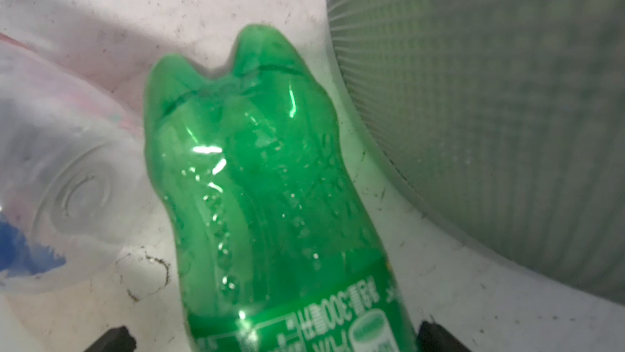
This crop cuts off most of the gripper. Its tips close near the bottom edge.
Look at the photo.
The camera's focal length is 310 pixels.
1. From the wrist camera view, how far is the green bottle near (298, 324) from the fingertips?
Looks like 3.5 centimetres.
